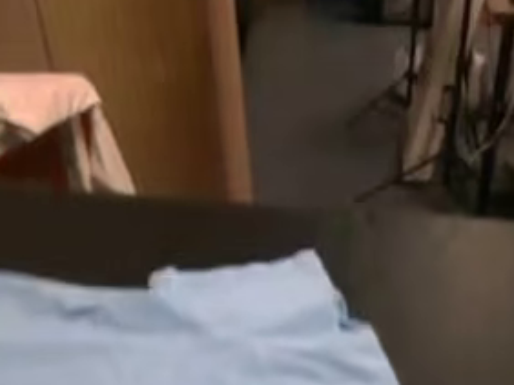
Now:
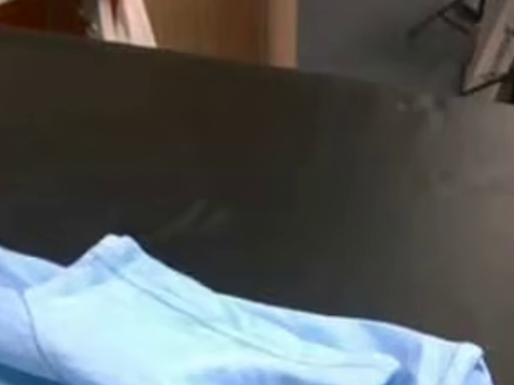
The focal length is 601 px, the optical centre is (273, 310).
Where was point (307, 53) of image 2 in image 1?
[258, 155]
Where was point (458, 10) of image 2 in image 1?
[389, 98]
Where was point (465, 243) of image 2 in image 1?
[398, 331]
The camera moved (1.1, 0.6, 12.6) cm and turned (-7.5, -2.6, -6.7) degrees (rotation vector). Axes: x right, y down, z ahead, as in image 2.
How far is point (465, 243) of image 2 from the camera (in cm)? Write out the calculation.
Same point in image 1: (398, 331)
Lens distortion: small
Without the rotation = (398, 331) rotated by (7.5, 2.6, 6.7) degrees = (428, 268)
Shift in x = 428 - 465 = -37 px
Pixels from centre = 428 - 273 = 155 px
Depth = (focal length * move right - pixels from centre * move ahead) / shift = (601 * 1.1 - 155 * 12.6) / (-37) = (661.1 - 1953) / (-37) = -1291.9 / (-37) = 34.9 cm
